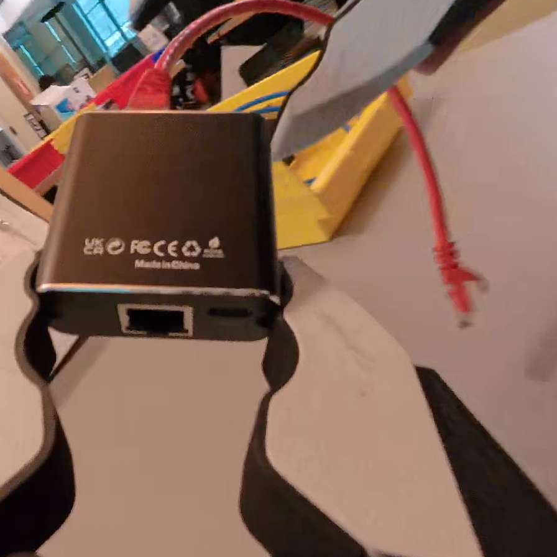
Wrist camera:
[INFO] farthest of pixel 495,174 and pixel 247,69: pixel 247,69
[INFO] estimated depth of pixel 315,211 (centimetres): 42.7
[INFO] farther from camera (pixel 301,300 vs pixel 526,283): pixel 526,283
